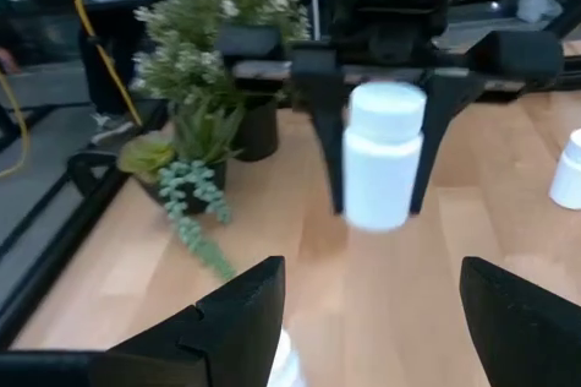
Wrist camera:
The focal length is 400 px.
Side to side, the width of the bottle at (383, 134) is about 39 mm.
Side to side, the width of the white cap at (385, 102) is about 36 mm.
Judging from the image, the bottle at (383, 134) is about 81 mm long.
Seen from the camera, the bottle at (383, 134) lies at a depth of 189 mm.
The bottle at (383, 134) and the white cap at (385, 102) are 16 mm apart.
